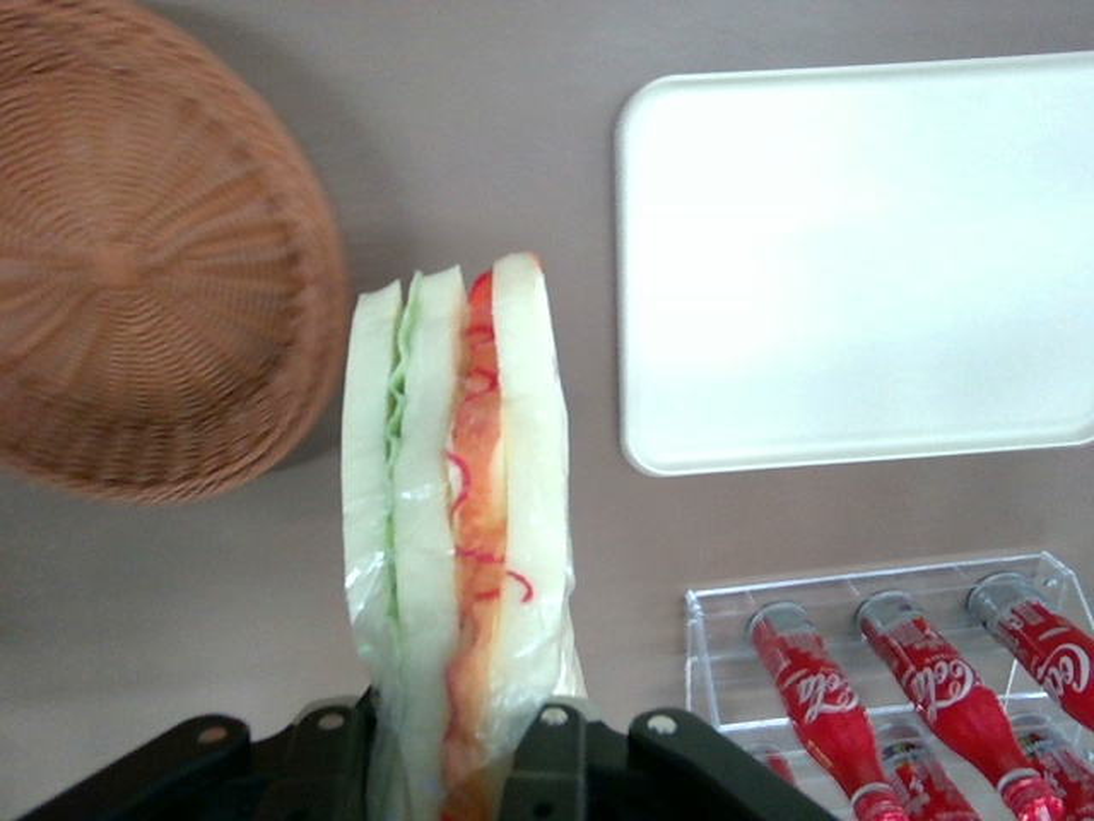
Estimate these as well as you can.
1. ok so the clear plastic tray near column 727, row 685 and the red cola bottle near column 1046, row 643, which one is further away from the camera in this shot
clear plastic tray
